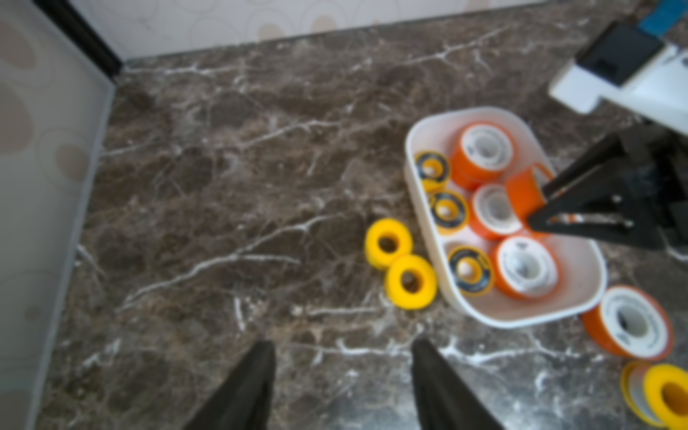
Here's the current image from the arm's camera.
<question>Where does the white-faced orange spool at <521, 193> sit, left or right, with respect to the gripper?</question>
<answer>right</answer>
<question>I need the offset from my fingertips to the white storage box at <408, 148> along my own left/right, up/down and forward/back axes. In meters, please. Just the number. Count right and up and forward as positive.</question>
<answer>(0.085, 0.020, 0.243)</answer>
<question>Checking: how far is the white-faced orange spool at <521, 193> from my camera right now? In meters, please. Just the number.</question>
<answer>0.236</answer>
